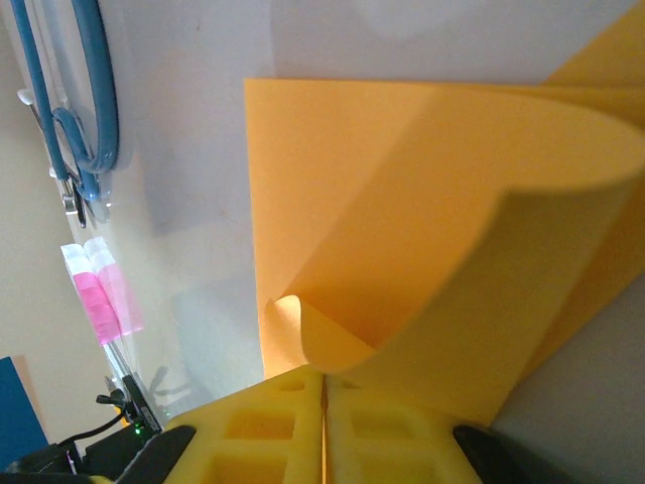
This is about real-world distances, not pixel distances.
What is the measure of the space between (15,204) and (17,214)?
0.015 metres

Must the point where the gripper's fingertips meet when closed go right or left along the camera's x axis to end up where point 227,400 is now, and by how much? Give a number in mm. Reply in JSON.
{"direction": "left", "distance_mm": 18}

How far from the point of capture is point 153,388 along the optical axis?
1.197 feet

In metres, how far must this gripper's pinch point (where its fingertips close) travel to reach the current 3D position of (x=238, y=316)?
0.055

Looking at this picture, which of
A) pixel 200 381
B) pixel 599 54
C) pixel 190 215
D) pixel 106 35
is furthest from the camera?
pixel 200 381

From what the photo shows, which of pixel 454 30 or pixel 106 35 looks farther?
pixel 106 35

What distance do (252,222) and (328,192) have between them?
0.126ft

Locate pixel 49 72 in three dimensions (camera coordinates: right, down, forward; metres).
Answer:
(-0.218, -0.137, 0.316)

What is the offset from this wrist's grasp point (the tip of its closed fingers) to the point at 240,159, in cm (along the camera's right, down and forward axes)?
(-2.3, -5.5, 1.1)

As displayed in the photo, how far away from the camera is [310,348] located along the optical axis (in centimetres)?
8.5

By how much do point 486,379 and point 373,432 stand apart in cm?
2.3

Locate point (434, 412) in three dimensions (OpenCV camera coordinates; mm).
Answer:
(20, 30, 68)

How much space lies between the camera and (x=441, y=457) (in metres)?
0.057

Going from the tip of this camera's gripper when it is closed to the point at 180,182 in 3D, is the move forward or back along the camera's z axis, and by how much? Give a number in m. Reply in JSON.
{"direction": "forward", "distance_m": 0.052}

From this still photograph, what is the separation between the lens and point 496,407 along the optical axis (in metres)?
0.061

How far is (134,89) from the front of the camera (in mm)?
159

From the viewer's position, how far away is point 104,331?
0.425 metres

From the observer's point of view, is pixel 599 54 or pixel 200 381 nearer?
pixel 599 54

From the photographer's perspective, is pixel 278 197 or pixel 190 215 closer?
pixel 278 197

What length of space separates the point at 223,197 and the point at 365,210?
6.3cm

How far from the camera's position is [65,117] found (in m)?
0.272

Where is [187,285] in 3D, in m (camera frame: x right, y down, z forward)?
(-0.060, 0.020, 0.178)

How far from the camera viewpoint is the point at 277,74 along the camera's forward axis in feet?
0.267

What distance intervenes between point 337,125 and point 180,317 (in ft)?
0.542

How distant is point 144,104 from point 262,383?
0.125 meters

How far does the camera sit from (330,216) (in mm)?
79

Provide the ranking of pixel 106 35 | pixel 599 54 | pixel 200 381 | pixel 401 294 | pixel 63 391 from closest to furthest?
pixel 599 54
pixel 401 294
pixel 106 35
pixel 200 381
pixel 63 391
